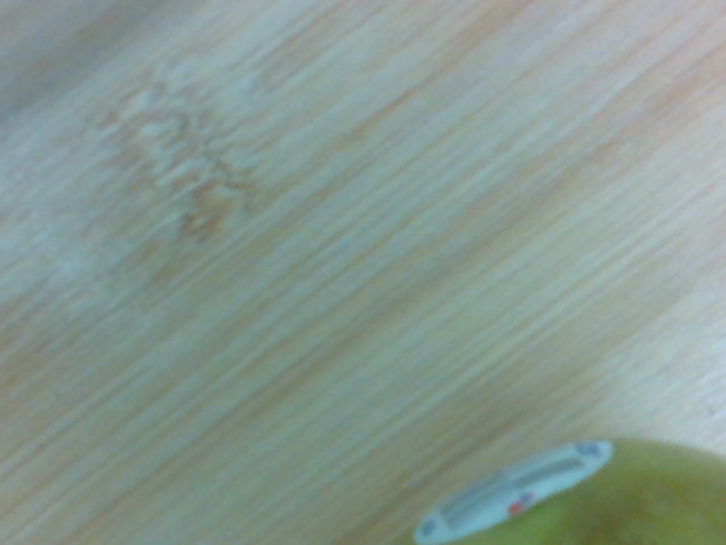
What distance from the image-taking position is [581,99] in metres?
0.150

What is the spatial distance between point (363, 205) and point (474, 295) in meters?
0.017

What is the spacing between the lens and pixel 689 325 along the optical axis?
0.154 meters

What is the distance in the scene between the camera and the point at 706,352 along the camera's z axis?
155 mm

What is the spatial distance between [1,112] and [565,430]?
7.4cm

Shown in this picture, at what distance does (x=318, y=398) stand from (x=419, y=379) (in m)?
0.012

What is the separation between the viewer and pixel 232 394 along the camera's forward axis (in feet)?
0.476

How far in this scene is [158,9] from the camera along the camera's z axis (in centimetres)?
14.1

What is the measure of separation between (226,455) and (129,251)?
1.02 inches

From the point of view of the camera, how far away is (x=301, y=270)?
146 mm

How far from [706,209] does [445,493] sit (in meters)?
0.045

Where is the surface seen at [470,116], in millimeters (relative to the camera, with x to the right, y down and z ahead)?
(12, -18, 148)

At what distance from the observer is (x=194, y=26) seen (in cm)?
14.2

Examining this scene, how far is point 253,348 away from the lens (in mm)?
145

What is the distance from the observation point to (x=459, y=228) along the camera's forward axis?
0.488 feet

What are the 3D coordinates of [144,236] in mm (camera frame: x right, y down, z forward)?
(-25, -4, 142)

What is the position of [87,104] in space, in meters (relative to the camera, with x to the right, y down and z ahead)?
(-0.031, -0.019, 0.141)
